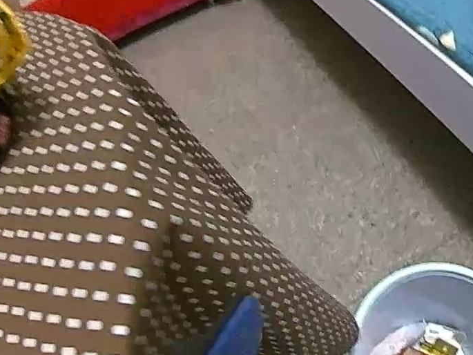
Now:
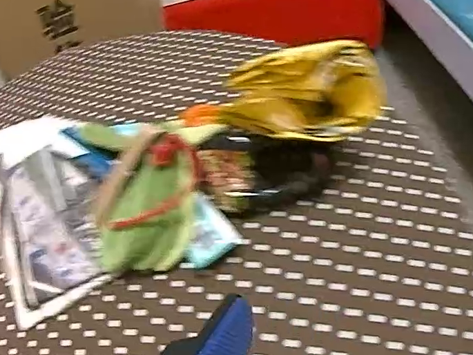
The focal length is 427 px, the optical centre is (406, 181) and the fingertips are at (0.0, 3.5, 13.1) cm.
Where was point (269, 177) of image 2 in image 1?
out of view
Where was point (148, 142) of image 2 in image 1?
out of view
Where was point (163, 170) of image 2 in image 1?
out of view
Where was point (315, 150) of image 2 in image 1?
out of view
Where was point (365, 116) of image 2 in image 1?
[2, 64]
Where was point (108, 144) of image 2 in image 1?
out of view
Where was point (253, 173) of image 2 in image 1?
out of view
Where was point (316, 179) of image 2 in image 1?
out of view
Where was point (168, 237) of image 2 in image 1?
out of view
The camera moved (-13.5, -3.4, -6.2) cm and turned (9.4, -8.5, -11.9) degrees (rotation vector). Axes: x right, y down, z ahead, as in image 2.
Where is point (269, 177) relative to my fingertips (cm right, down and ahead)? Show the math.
Same point in image 1: out of view, so can't triangulate
Estimated depth ≈ 23.1 cm
Right of the camera ≈ -7.7 cm
Down from the camera ≈ -0.3 cm
From the fingertips = (right, down, depth) − fingertips = (-7.7, -0.3, 23.1) − (0.0, 3.5, 13.1) = (-7.7, -3.8, 10.0) cm
Between the fingers? no
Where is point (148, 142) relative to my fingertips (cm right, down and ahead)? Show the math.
Same point in image 1: out of view, so can't triangulate
Estimated depth ≈ 19.5 cm
Right of the camera ≈ -13.6 cm
Down from the camera ≈ -2.1 cm
From the fingertips = (right, down, depth) − fingertips = (-13.6, -2.1, 19.5) − (0.0, 3.5, 13.1) = (-13.6, -5.6, 6.4) cm
Between the fingers? no
